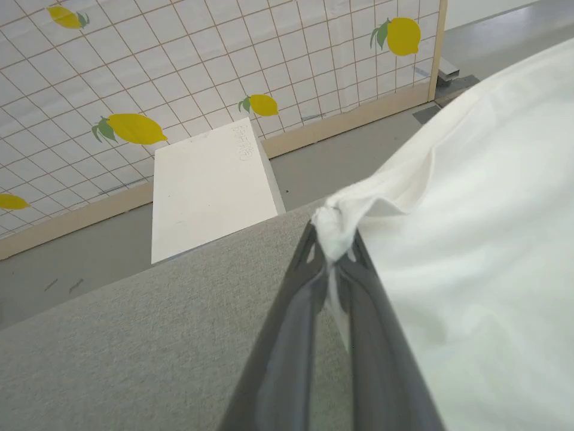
> Locate the plain white box and estimate the distance from the camera (centimeters). Return JSON.
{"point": [210, 185], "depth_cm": 57.9}
> What is the depth value of the point at x=53, y=289 in centimeters? Return JSON.
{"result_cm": 74.5}
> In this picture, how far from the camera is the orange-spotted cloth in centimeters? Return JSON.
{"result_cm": null}
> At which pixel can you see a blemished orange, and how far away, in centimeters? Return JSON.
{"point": null, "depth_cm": null}
